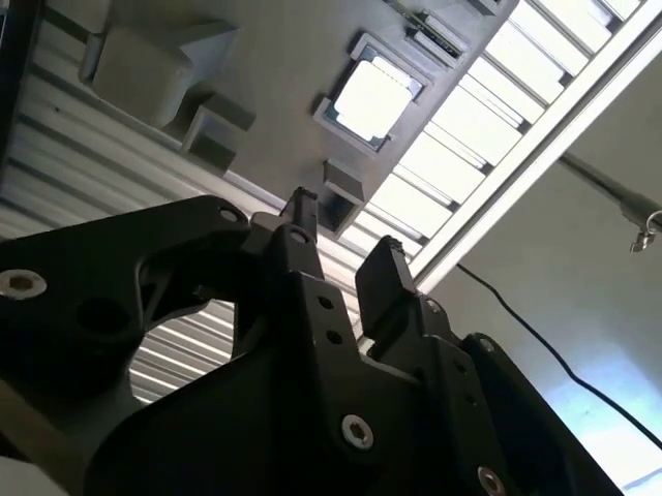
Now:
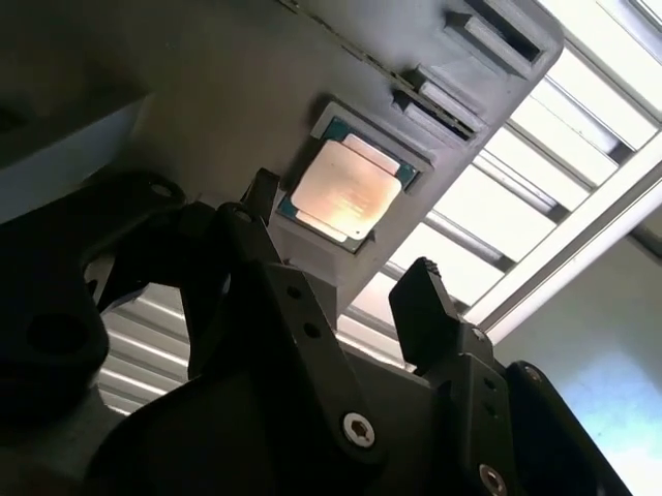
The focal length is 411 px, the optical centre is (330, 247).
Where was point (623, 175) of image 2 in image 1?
[567, 96]
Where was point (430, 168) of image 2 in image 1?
[431, 84]
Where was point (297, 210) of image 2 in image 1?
[338, 114]
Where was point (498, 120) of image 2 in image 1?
[476, 50]
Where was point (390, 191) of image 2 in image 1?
[403, 100]
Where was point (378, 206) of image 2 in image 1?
[395, 111]
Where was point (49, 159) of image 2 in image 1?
[207, 47]
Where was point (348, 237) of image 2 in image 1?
[373, 136]
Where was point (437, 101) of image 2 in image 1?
[436, 29]
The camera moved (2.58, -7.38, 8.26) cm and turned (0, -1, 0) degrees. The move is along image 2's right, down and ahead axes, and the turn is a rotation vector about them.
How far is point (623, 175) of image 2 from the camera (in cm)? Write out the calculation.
In image 1: (567, 96)
Lens distortion: small
Corrected for the turn = (567, 96) rotated by (0, 1, 0) degrees = (577, 94)
Disparity in y = 94 - 175 = -81 px
Pixels from centre = 94 - 247 = -153 px
Depth = (focal length · move down - pixels from centre · move ahead) / disparity = (411 · (-7.38) - (-153) · 8.26) / (-81) = (-3033.18 - (-1263.78)) / (-81) = -1769.4 / (-81) = 21.8 cm
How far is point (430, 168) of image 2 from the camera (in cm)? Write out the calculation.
In image 1: (431, 84)
Lens distortion: small
Corrected for the turn = (431, 84) rotated by (0, 1, 0) degrees = (439, 83)
Disparity in y = 83 - 168 = -85 px
Pixels from centre = 83 - 247 = -164 px
Depth = (focal length · move down - pixels from centre · move ahead) / disparity = (411 · (-7.38) - (-164) · 8.26) / (-85) = (-3033.18 - (-1354.64)) / (-85) = -1678.54 / (-85) = 19.7 cm
